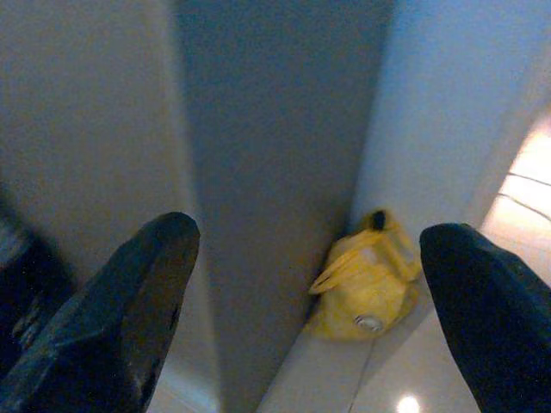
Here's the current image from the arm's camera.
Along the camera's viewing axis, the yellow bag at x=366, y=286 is 78.1 centimetres out.
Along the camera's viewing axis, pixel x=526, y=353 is 6.1 centimetres out.
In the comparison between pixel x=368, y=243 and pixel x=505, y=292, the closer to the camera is pixel x=505, y=292.
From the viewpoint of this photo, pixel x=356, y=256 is 80.2 centimetres away.
